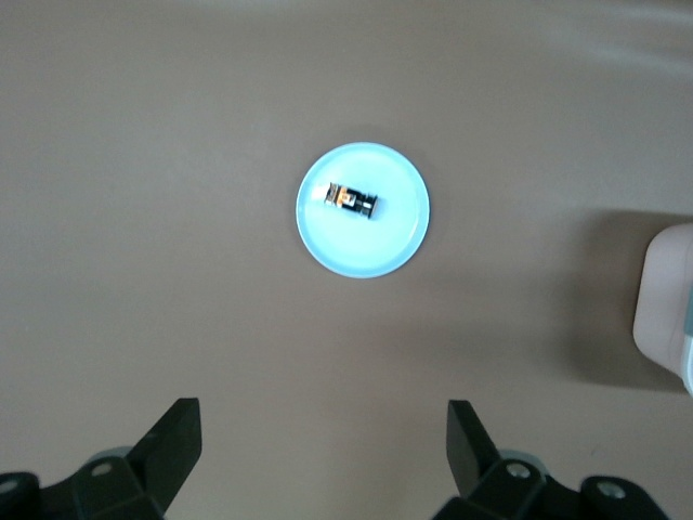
- the point at (648, 338) distance from the point at (554, 464) (centimetres): 23.3
- the light blue plate seen at (390, 233) camera range (centimetres): 59.9
- camera range to the point at (210, 363) (centimetres): 63.0
- the orange switch seen at (353, 198) depth value (centimetres): 56.0
- the point at (244, 430) depth value (centimetres): 63.9
- the point at (219, 315) depth estimate (centimetres): 62.3
